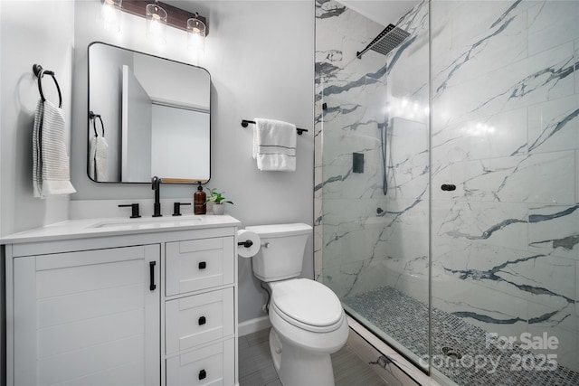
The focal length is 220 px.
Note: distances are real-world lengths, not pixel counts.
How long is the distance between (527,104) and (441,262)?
1182mm

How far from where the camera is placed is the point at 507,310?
56.1 inches

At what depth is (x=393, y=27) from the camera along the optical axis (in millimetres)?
1686

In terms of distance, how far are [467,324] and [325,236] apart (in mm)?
1152

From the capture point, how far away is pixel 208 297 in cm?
104

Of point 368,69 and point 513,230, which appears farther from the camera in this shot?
point 368,69

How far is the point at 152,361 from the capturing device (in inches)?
36.5

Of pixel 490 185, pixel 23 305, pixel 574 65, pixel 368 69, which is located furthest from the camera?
pixel 368 69

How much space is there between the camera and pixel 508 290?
1424mm

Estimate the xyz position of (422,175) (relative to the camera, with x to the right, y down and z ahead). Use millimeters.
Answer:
(1029, -132, 1716)

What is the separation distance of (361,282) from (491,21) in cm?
207

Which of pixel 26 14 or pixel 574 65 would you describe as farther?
pixel 574 65

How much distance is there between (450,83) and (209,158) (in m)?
1.92

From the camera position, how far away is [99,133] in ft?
3.99

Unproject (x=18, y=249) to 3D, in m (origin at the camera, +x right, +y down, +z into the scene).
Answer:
(-0.89, 0.19, 0.73)

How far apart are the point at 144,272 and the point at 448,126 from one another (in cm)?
219

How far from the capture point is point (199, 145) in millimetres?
1433

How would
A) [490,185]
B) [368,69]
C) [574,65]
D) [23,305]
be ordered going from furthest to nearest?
1. [368,69]
2. [490,185]
3. [574,65]
4. [23,305]

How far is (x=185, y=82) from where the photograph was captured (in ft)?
4.61

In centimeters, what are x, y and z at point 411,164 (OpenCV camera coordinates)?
(95, -23, 174)

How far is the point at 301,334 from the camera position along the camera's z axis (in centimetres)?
101

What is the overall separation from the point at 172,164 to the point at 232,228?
627 mm

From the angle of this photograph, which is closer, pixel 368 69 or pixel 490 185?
pixel 490 185
